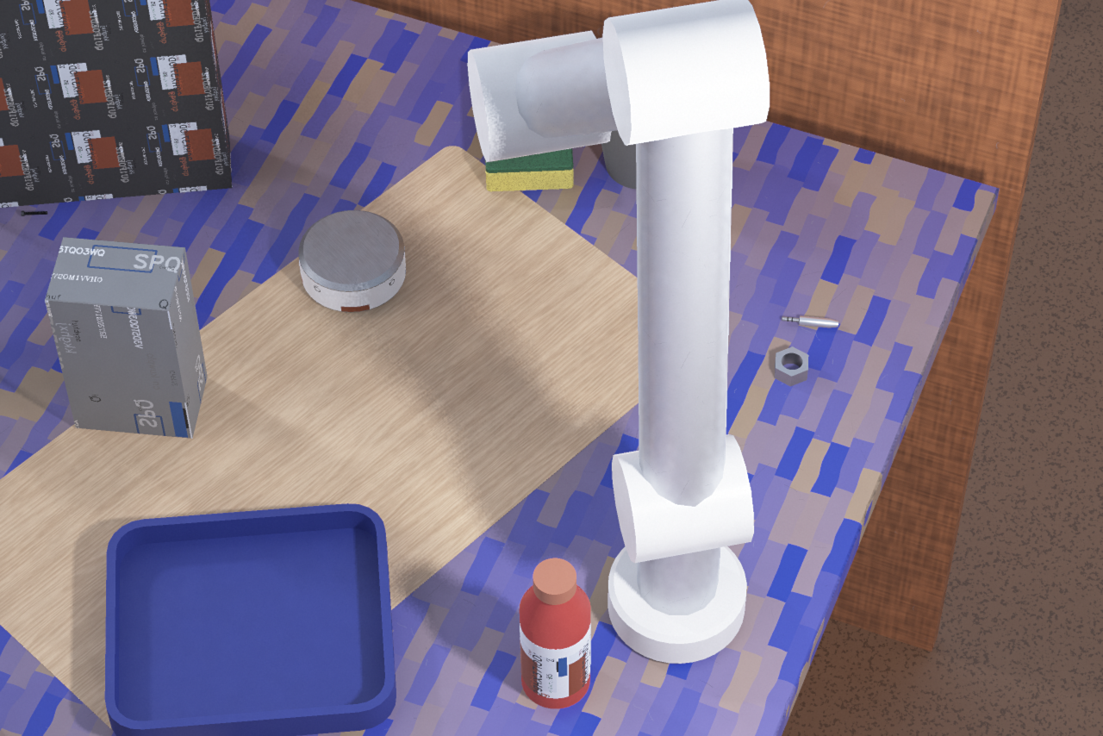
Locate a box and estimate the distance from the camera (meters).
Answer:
(127, 337), 2.047 meters

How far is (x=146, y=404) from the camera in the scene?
6.929 feet

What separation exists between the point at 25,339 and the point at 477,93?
0.531 meters

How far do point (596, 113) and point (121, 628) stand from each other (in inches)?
22.83

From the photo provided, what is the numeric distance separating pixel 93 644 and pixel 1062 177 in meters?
1.714

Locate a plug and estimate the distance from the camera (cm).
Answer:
[813,321], 220.0 cm

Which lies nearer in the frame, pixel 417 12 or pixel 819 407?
pixel 819 407

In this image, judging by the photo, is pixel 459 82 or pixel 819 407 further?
pixel 459 82

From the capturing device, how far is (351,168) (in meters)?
2.312

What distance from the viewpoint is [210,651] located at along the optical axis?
6.630 feet

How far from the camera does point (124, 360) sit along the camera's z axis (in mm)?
2070

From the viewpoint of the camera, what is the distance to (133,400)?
210.9 cm

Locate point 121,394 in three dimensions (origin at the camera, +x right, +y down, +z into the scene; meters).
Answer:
(-0.328, 0.020, 2.105)

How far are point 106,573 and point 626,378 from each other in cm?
43.5

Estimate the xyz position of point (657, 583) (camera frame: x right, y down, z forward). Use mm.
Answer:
(76, 154, 1974)

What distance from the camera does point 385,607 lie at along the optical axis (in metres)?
2.016

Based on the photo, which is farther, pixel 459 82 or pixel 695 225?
pixel 459 82

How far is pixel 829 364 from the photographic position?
85.91 inches

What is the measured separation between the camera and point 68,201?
2289 millimetres
